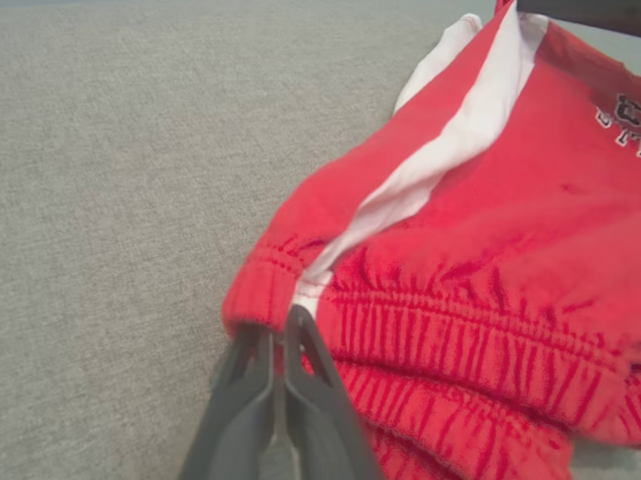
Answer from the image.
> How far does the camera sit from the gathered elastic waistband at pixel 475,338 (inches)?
4.9
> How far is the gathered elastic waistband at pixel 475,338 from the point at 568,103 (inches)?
6.0
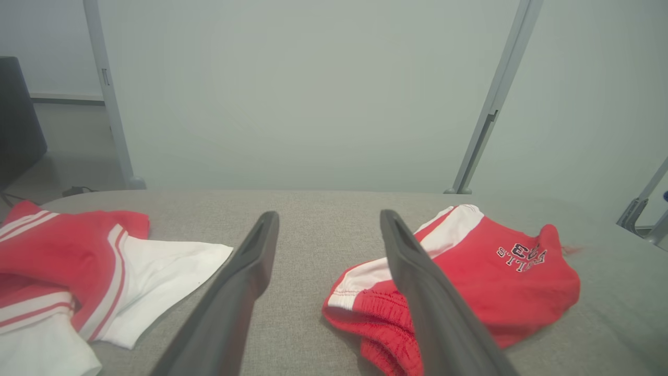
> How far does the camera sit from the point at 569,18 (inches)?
24.6
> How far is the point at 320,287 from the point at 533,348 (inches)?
7.7
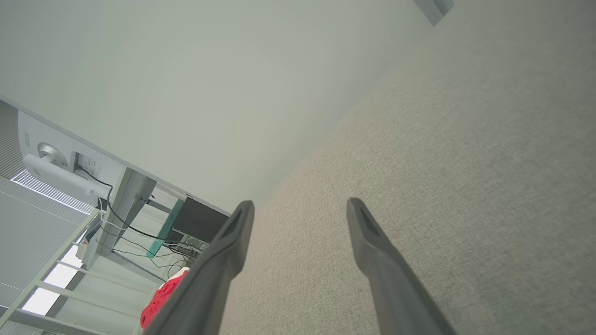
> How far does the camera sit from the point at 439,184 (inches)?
7.0
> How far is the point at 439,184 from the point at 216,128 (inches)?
28.0
